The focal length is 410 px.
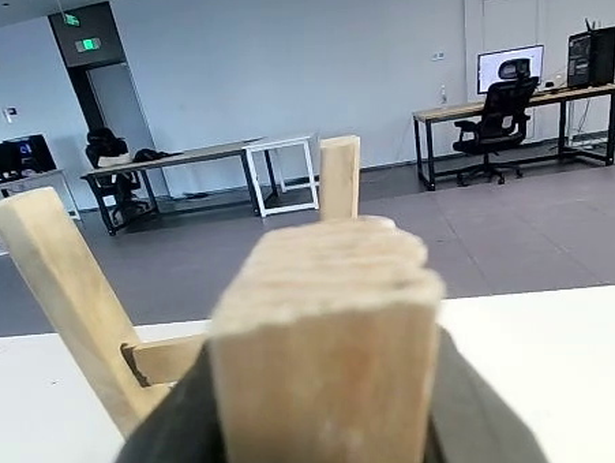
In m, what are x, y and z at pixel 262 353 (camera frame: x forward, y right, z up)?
(0.054, -0.006, -0.016)

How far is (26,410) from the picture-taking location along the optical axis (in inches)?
16.44

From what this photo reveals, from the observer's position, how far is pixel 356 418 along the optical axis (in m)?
0.055

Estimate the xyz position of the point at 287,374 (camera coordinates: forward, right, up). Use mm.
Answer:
(55, -3, -19)

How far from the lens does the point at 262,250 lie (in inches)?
3.12

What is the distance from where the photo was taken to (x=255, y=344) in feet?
0.178

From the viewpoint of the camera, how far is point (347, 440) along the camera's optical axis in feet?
0.184

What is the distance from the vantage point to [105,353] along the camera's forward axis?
0.701 ft

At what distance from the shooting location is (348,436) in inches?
2.20

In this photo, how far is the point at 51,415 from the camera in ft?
1.316

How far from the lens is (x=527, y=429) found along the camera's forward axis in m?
0.059
